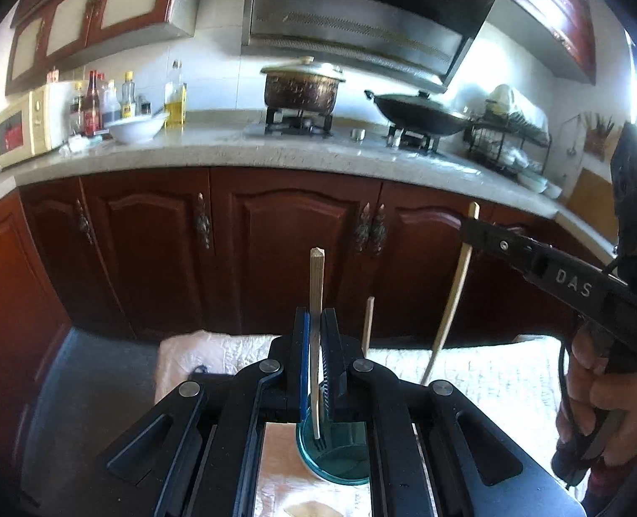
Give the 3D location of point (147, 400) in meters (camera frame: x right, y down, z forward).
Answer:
(-0.618, 0.519, 0.677)

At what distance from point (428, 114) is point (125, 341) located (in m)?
1.389

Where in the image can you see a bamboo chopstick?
(315,283)

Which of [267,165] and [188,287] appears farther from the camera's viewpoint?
[188,287]

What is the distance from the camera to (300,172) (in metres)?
0.535

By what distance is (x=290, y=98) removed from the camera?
0.583m

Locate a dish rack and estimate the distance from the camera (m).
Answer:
(509, 145), 0.866 m

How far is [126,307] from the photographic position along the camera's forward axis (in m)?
0.708

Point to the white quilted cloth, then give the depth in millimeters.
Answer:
[484,375], 366 millimeters

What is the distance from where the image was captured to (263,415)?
6.5cm

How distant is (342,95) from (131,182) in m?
0.850

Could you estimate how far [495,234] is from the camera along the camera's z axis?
0.128m

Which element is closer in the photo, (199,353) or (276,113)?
(199,353)

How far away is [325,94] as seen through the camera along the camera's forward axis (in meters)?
0.596

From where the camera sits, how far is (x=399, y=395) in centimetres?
6.5

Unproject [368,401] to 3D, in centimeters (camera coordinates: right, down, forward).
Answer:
(1.5, 4.3, 6.8)

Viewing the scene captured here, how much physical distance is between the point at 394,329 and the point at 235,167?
0.750 metres

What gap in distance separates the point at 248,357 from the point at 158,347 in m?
0.768

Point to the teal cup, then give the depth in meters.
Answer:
(337, 459), 0.219 meters

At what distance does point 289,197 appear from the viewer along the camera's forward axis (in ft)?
1.875

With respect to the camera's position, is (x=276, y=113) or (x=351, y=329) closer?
(x=276, y=113)
